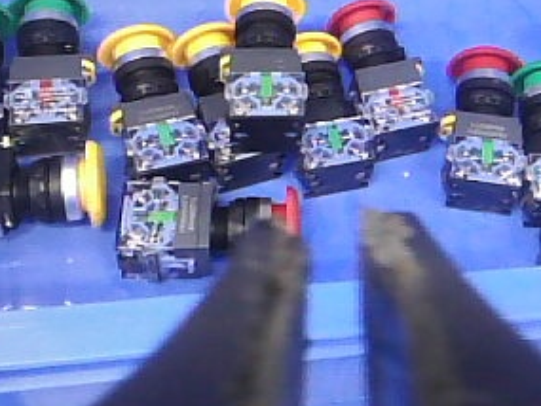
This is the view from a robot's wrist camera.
Question: Find the distance between the spot at pixel column 158, row 2 and the camera.
A. 23.5 cm B. 49.8 cm C. 223.9 cm D. 105.6 cm
Answer: B

Question: Find the distance between the spot at pixel column 464, row 105 and the camera.
A. 44.6 cm B. 20.6 cm
Answer: A

Question: Find the distance between the spot at pixel column 266, row 126 and the camera.
A. 26.8 cm B. 93.9 cm C. 61.8 cm D. 40.7 cm
Answer: D

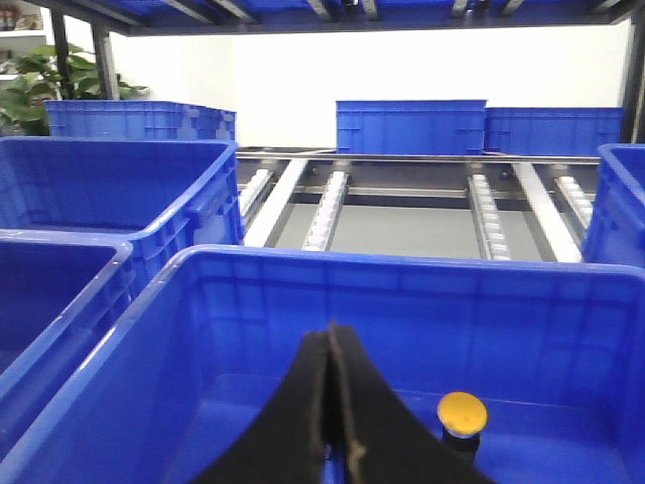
Question: Find the distance between the spot at pixel column 136, row 147 and the camera.
A. 46.0 cm B. 80.9 cm
Answer: B

Question: Find the distance between the spot at pixel column 443, row 456 and the camera.
A. 6.7 cm B. 2.4 cm C. 4.0 cm D. 1.5 cm
Answer: A

Question: Find the distance between the spot at pixel column 452, row 459 and the camera.
A. 6.6 cm B. 3.8 cm
Answer: A

